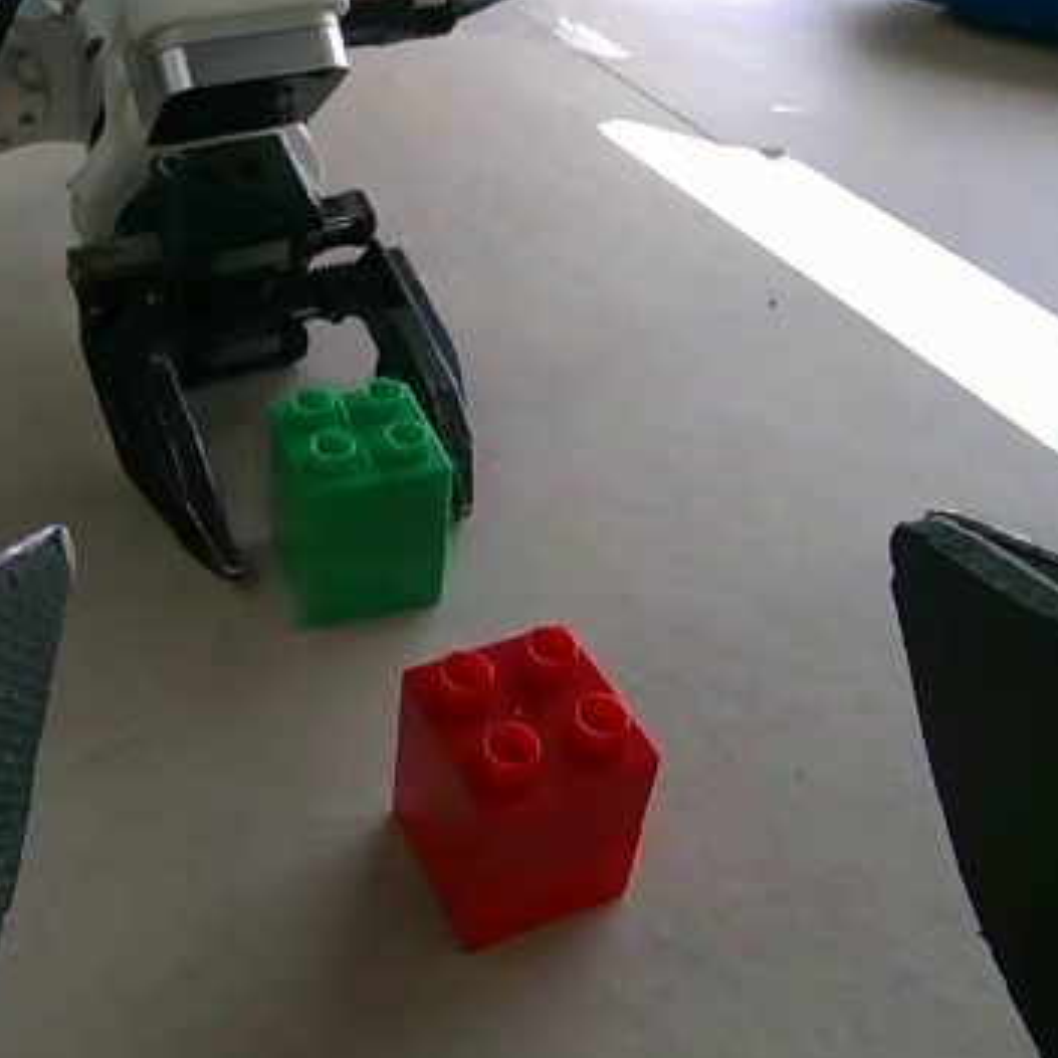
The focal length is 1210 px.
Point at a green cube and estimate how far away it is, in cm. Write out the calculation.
Location: (360, 468)
Opposite edges: (361, 387), (361, 616)
Apparent span = 616 - 387 = 229 px
True span ≈ 4.7 cm
Depth = focal length · true span / apparent span = 1210 · 4.7 / 229 = 24.8 cm
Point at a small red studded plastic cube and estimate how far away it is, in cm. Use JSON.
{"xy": [529, 770], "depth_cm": 17.5}
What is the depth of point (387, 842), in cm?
20.8
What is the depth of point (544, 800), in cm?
17.6
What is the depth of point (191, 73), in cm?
24.8
